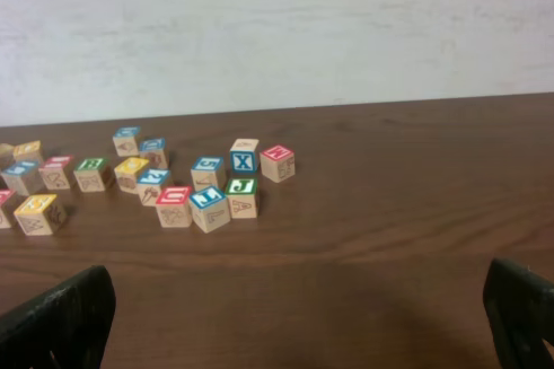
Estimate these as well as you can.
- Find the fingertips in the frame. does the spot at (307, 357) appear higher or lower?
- Lower.
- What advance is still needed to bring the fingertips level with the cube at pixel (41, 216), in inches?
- 9.1 in.
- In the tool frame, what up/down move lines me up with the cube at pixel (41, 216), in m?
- 0.125 m down.
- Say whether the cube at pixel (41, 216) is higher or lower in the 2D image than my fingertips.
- Higher.
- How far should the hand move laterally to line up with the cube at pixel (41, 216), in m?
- 0.250 m left.
